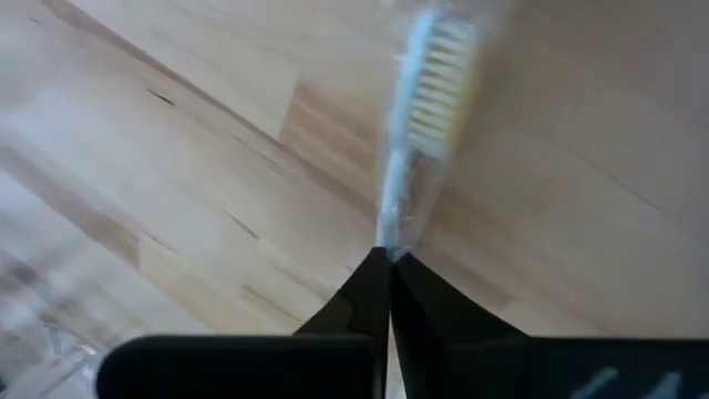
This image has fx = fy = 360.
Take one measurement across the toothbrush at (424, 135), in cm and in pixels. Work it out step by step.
Actual size ≈ 2.0 cm
Edge pixels: (387, 127), (456, 143)
Size in the image = sqrt((456 - 387)^2 + (143 - 127)^2) = 71 px
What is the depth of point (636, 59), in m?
0.073
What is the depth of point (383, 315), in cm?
6.5
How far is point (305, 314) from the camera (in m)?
0.156
